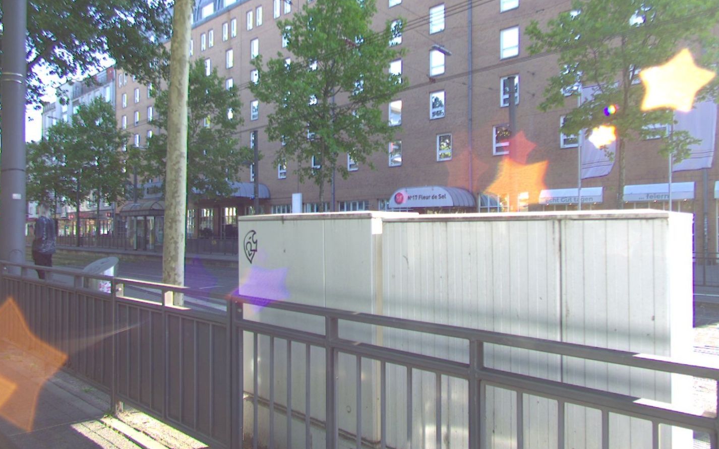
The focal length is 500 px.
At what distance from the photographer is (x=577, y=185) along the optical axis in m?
27.5

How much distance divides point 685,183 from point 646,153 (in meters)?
2.23

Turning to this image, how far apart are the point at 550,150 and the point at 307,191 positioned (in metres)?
19.2

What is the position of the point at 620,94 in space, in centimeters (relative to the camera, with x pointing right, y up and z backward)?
(672, 327, -1346)

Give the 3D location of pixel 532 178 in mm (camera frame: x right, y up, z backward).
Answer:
(9700, 2519, -28997)

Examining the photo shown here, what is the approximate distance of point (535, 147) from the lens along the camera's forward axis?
2888 cm

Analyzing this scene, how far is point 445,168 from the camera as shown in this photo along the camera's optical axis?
32.6 metres

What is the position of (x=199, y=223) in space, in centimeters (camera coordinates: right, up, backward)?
(-1663, 4, -5127)

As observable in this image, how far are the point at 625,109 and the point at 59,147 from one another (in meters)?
45.2

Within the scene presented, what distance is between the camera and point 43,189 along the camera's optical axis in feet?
138

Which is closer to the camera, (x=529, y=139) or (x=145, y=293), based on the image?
(x=145, y=293)

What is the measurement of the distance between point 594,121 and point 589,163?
8.40 metres

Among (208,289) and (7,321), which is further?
(208,289)

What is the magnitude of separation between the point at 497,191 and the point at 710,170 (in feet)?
33.0

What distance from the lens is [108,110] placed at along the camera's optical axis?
3863 cm

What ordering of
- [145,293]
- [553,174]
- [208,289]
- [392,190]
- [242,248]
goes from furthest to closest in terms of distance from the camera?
[392,190]
[553,174]
[208,289]
[145,293]
[242,248]

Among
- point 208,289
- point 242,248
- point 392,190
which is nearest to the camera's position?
point 242,248

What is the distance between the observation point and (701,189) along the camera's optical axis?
24.1 m

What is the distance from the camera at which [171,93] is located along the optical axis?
4.09m

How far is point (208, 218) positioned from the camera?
5007cm

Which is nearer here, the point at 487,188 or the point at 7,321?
the point at 7,321

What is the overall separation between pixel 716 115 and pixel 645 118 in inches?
426

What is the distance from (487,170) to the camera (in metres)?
30.8
